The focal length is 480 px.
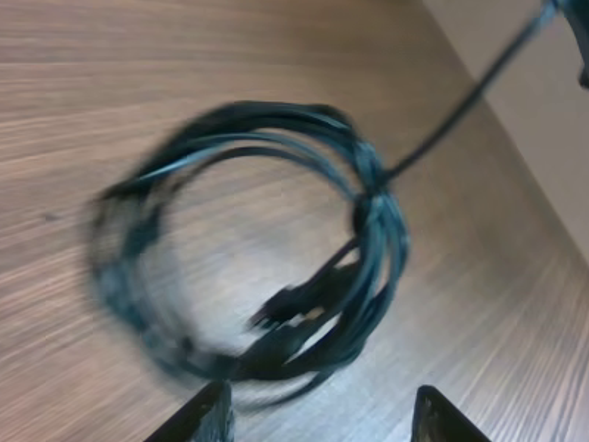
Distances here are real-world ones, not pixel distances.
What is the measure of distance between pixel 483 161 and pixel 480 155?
1.1 cm

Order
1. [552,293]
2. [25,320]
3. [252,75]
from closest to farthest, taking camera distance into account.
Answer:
1. [25,320]
2. [252,75]
3. [552,293]

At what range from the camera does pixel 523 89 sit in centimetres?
81.6

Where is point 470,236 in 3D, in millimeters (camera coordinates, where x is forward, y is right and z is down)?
(606, 229, 20)

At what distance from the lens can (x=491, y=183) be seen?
0.719 m

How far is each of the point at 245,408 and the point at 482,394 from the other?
0.284 m

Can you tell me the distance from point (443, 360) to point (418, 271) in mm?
95

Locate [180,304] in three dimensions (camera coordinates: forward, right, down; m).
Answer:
(0.326, -0.076, 0.056)

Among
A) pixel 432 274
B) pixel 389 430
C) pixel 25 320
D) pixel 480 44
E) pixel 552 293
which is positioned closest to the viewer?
pixel 25 320

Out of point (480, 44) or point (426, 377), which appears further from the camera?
point (480, 44)

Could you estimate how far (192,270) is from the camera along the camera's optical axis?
344mm

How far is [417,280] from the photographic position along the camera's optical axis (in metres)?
0.496

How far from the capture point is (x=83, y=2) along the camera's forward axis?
395 mm

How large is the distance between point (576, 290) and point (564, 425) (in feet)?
0.884

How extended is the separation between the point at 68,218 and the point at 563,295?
690 millimetres

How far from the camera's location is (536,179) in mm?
842

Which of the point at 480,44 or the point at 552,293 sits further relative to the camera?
the point at 480,44

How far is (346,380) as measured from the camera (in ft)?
1.250

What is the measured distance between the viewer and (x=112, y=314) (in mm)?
297

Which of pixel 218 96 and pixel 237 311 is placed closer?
pixel 237 311

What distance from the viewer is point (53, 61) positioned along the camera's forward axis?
0.353 metres

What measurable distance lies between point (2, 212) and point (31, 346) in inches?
3.18

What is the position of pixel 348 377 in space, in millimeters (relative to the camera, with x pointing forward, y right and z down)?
(384, 44, 128)
